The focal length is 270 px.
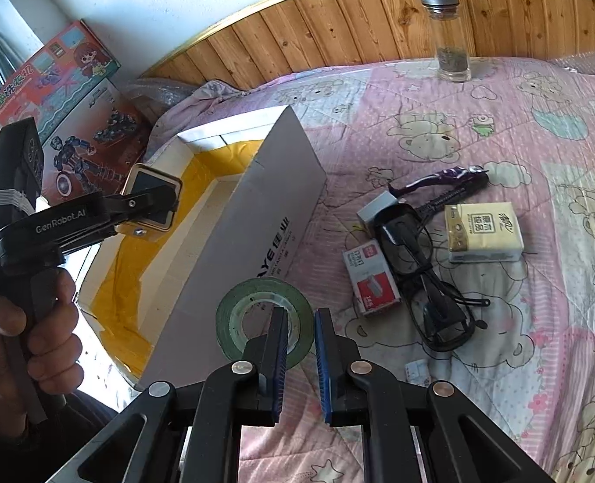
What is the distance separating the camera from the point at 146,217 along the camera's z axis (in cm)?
17.8

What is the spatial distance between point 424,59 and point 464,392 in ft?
1.961

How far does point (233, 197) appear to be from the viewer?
0.712 feet

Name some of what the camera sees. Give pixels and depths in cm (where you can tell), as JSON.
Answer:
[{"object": "glass jar", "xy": [449, 36]}, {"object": "pink bear-print quilt", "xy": [519, 343], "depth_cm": 15.7}, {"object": "yellow tissue pack", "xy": [484, 231], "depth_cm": 20.0}]

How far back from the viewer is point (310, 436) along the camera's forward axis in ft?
0.636

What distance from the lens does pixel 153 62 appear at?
2.126 ft

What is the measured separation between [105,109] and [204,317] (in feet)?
2.861

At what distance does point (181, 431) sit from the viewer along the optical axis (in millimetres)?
61

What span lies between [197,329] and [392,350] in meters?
0.164

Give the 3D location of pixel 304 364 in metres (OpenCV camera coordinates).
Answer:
(0.006, 0.115, 0.236)

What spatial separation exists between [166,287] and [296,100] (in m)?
0.451

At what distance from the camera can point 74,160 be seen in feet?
1.918

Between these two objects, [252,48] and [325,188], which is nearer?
[325,188]

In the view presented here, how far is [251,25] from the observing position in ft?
1.633

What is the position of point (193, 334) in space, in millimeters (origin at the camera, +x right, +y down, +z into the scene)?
(-82, 73, 192)

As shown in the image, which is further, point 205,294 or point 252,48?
point 252,48

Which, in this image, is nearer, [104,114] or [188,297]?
[188,297]

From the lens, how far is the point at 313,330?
12.2 centimetres
